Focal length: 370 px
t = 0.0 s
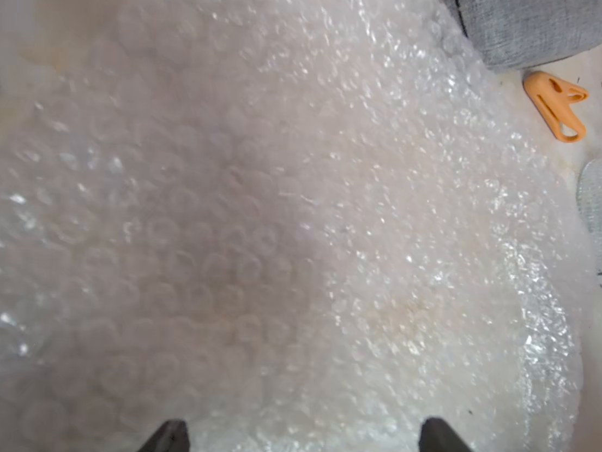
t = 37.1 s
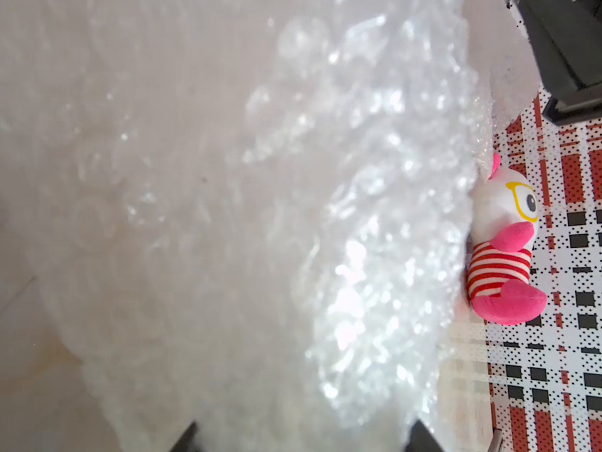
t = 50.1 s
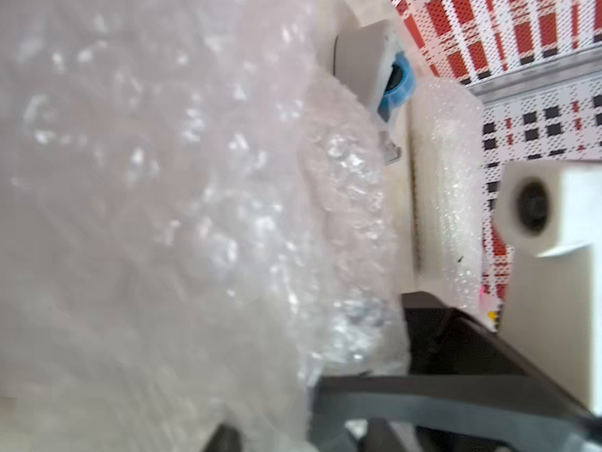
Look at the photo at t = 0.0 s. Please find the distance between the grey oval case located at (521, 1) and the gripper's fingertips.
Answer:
8.0 in.
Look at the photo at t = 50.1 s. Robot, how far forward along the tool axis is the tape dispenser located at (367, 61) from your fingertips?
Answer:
10.8 in.
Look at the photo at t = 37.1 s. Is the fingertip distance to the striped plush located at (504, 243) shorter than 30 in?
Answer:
Yes.
